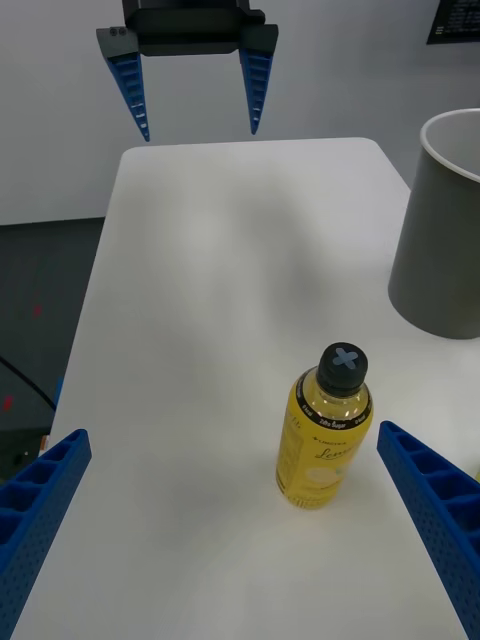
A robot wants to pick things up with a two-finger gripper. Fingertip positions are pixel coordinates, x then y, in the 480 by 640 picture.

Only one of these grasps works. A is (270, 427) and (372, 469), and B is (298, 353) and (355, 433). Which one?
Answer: B

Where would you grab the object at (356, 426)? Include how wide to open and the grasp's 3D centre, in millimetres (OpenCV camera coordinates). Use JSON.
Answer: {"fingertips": [[294, 359], [385, 387]], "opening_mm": 66, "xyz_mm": [74, 36, 283]}

